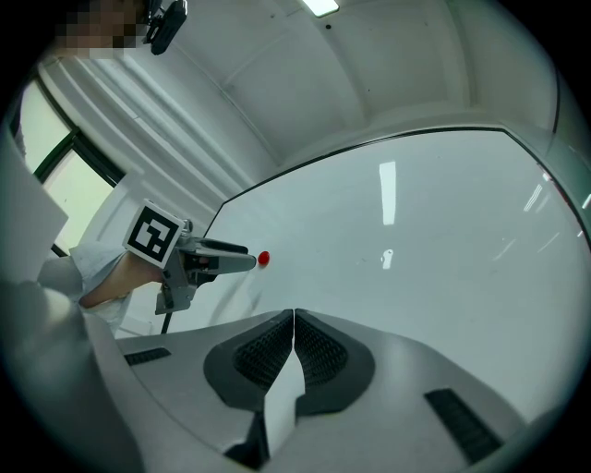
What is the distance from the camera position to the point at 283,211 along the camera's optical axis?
1.165 feet

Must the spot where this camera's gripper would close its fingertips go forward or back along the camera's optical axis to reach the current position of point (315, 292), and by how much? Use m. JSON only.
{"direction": "forward", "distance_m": 0.090}

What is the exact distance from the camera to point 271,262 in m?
0.277

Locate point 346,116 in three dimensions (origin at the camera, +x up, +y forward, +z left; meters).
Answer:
(1.513, 1.367, -0.652)

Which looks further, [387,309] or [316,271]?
[316,271]

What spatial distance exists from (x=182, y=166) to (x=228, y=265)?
126.5 centimetres

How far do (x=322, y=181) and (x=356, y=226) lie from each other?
0.176 metres

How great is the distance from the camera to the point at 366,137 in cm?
131.7

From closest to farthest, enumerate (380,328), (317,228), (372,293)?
(380,328), (372,293), (317,228)

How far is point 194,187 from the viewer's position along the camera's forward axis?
1.087m

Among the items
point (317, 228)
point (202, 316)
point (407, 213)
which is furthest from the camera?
point (202, 316)

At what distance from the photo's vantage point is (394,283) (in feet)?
0.480

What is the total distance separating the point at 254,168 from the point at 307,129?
37.53 inches

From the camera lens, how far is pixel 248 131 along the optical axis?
1.590 meters

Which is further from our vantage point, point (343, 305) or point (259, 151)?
point (259, 151)

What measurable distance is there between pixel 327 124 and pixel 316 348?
2.231 metres

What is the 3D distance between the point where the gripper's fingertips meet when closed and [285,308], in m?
0.116

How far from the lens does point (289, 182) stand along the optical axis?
431 millimetres

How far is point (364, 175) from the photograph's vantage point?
0.891ft

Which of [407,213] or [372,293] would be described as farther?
[407,213]

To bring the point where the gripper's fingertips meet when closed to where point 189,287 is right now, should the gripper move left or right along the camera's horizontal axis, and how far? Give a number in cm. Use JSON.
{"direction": "left", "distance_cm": 15.4}

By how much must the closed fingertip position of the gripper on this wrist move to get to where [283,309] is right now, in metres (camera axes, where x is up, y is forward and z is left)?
(-0.061, 0.101, 0.012)

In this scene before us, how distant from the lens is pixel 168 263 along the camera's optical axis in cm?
14.4

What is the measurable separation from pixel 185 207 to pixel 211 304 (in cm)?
111.7

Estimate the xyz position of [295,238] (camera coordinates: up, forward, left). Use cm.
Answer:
(-0.3, 27.8, -0.1)

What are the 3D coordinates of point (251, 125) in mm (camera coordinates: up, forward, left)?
(1543, 1568, 590)

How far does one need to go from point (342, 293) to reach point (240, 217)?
432 mm
